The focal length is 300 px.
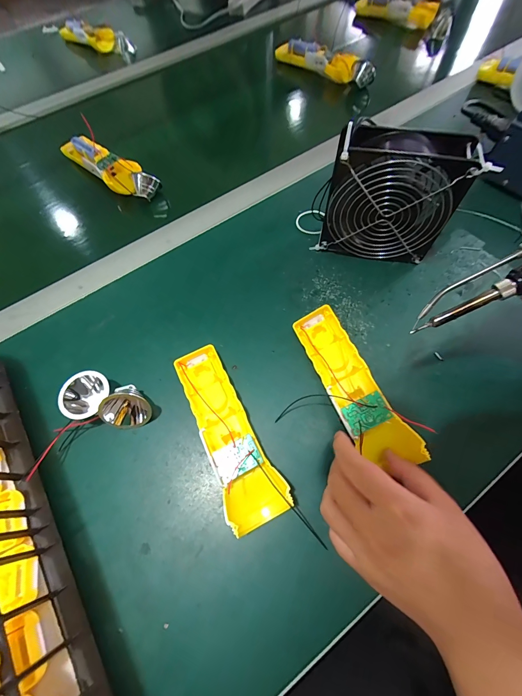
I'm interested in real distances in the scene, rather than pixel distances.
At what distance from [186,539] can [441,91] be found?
0.701 m

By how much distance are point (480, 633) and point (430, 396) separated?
0.555ft

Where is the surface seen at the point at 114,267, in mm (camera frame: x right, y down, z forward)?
(-182, -101, 373)

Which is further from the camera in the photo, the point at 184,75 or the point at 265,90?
the point at 184,75

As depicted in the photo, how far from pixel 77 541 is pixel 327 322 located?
0.963 ft

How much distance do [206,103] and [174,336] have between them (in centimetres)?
95.2

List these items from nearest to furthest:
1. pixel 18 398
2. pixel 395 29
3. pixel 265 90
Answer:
pixel 18 398 → pixel 395 29 → pixel 265 90

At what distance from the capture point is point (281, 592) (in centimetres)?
23.4

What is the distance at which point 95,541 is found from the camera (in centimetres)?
24.7

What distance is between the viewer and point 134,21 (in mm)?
760

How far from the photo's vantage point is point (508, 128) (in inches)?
13.58

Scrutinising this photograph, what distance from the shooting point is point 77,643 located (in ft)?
0.703

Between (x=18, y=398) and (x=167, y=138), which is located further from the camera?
(x=167, y=138)

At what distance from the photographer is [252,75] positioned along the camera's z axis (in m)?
0.771

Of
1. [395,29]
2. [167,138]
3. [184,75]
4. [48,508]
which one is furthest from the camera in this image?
[167,138]

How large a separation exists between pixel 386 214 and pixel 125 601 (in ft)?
1.331

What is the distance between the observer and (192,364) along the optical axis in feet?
1.010

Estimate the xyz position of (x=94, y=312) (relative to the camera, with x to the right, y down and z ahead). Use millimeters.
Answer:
(-193, -41, 346)

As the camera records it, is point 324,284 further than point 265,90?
No

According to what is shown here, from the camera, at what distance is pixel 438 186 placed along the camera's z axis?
26.4 cm

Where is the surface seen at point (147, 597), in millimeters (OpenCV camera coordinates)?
(-88, 192, 230)

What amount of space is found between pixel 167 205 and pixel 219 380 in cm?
30.4

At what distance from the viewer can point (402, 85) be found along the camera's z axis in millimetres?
701
